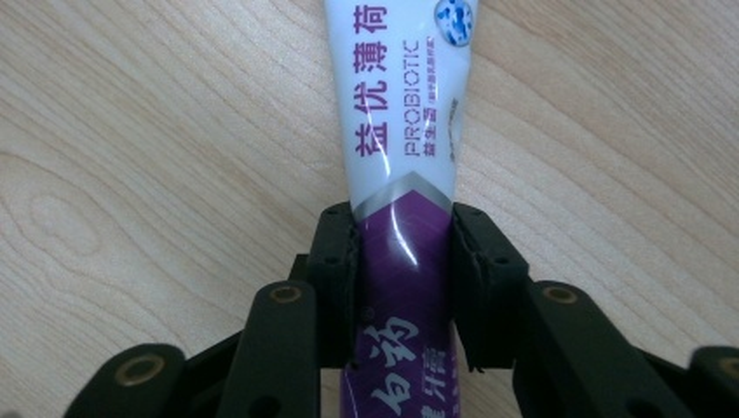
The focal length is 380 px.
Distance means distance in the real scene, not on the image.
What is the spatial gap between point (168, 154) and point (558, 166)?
0.384ft

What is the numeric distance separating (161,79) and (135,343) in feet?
0.264

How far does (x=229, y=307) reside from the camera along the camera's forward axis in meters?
0.114

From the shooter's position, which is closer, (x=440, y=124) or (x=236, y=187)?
(x=440, y=124)

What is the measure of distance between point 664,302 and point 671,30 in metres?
0.082

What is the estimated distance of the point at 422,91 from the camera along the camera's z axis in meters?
0.083

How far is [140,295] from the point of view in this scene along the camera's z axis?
11.4cm

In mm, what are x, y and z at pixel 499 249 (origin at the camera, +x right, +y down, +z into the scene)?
(26, 8, 75)

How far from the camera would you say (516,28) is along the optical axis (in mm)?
112

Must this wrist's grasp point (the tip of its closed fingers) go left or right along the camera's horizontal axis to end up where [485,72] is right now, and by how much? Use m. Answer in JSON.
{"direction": "right", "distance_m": 0.026}

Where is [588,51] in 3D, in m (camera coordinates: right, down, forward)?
(0.066, -0.047, 0.112)

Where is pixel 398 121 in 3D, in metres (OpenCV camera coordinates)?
(0.007, -0.020, 0.083)

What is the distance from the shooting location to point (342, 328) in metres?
0.074

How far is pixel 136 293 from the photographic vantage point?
0.114m

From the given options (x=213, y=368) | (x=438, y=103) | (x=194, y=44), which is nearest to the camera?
(x=213, y=368)

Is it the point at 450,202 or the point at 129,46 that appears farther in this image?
the point at 129,46

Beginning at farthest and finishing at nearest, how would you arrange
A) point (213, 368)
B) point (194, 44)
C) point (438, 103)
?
point (194, 44) → point (438, 103) → point (213, 368)

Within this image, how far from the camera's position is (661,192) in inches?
4.46

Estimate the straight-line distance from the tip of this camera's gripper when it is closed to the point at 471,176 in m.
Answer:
0.029

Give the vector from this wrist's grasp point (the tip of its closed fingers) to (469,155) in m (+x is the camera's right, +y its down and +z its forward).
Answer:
(0.021, -0.024, 0.001)

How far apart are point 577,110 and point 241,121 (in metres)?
0.101

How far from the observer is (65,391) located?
0.114m

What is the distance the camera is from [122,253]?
113mm

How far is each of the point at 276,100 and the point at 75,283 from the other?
82 mm

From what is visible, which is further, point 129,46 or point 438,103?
point 129,46

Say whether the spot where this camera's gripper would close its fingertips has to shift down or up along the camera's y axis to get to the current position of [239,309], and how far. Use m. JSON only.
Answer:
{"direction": "down", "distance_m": 0.022}

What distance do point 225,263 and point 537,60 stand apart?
11.2cm
